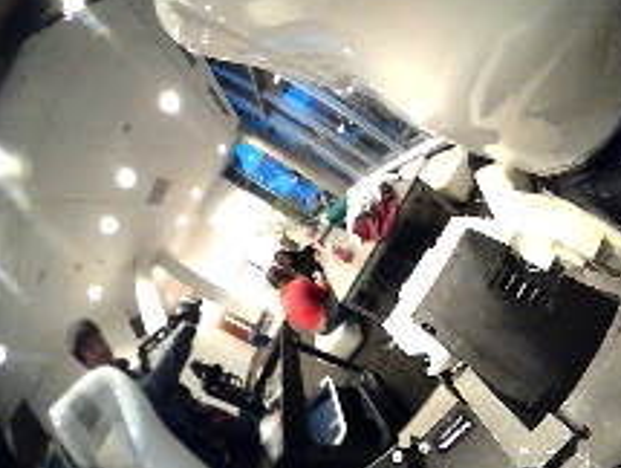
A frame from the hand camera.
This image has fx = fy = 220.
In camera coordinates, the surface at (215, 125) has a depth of 202.2 inches.
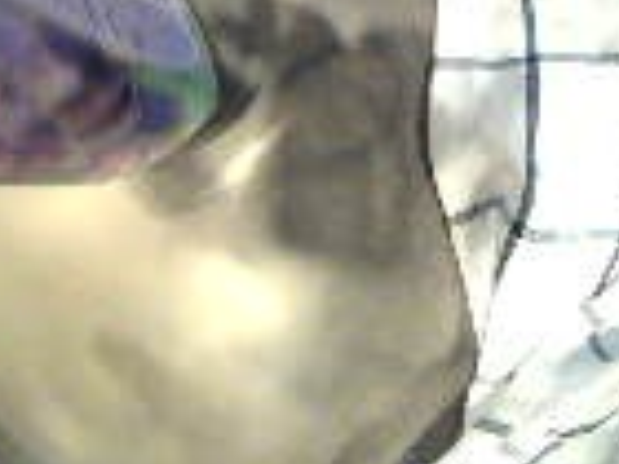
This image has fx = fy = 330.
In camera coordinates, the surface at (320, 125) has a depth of 4.9 inches.
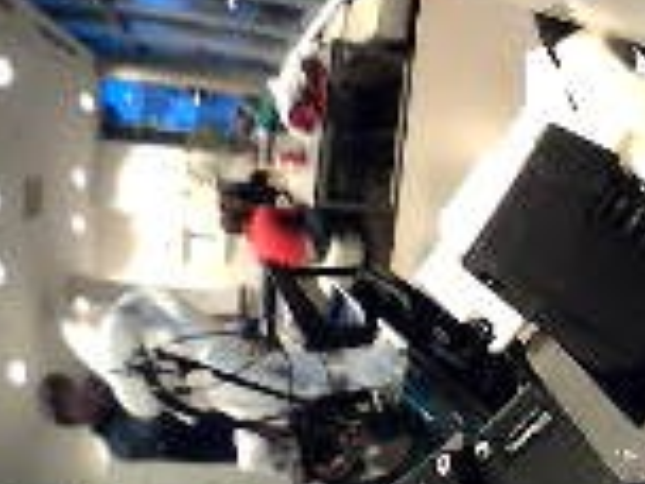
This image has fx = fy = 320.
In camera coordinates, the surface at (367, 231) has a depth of 94.6 inches.
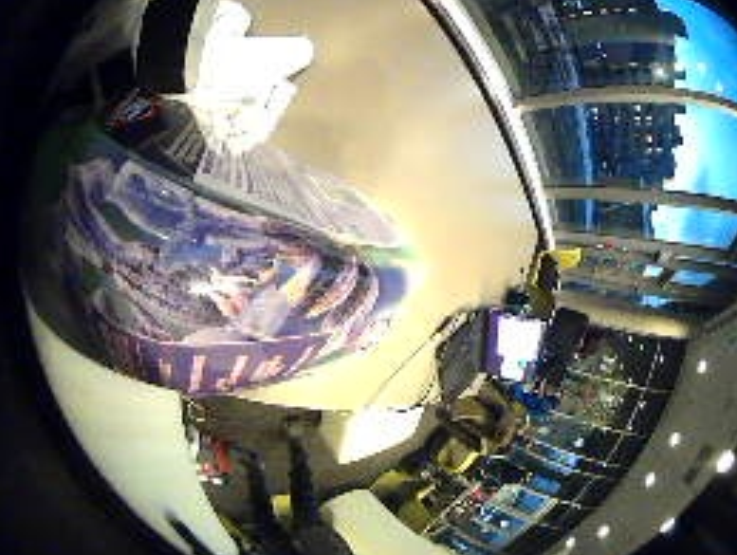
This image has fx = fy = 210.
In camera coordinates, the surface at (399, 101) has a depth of 13.0 inches.
